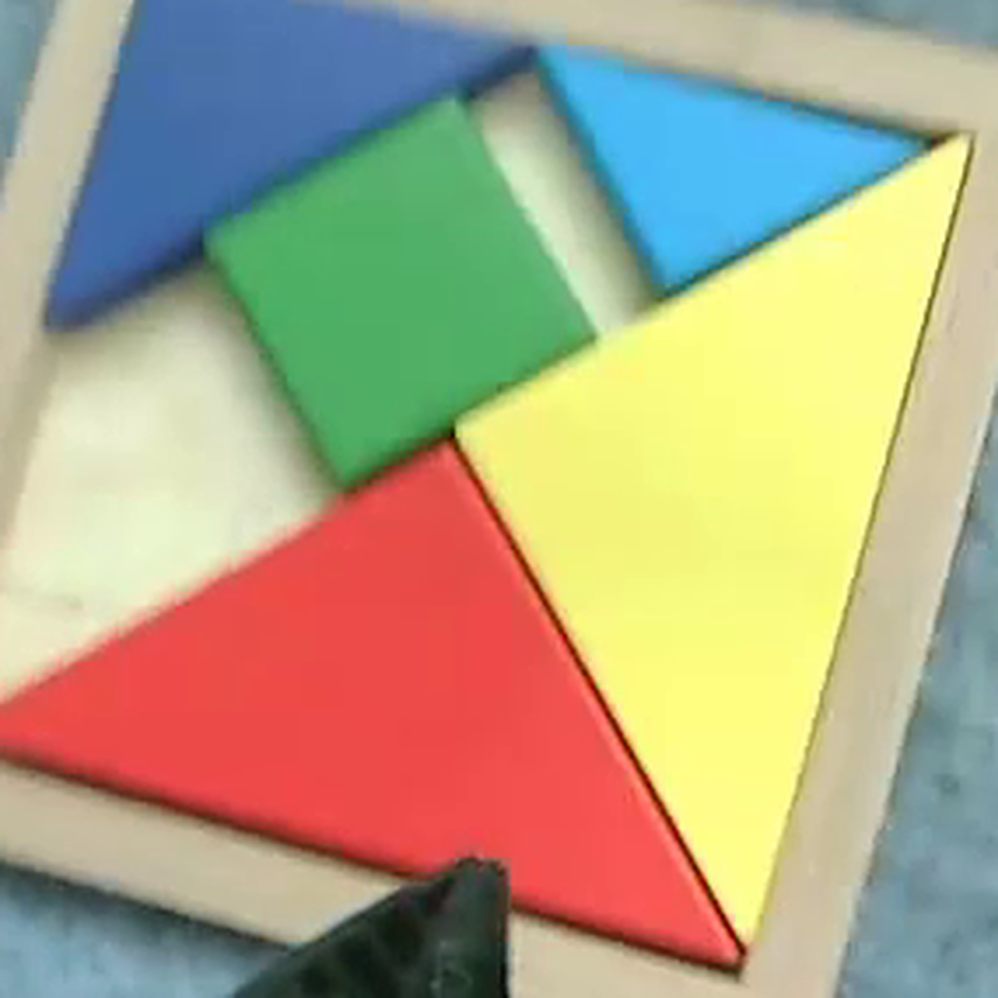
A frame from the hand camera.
> To grasp the green square located at <400, 288>, what opening width is needed in m?
The true width of the green square located at <400, 288> is 0.034 meters.
> Find the real distance, not the image one, between the large red triangle located at <376, 716> and the dark blue triangle located at <236, 117>. Report lengths in m.
In the real scene, the large red triangle located at <376, 716> and the dark blue triangle located at <236, 117> are separated by 0.074 meters, point to point.
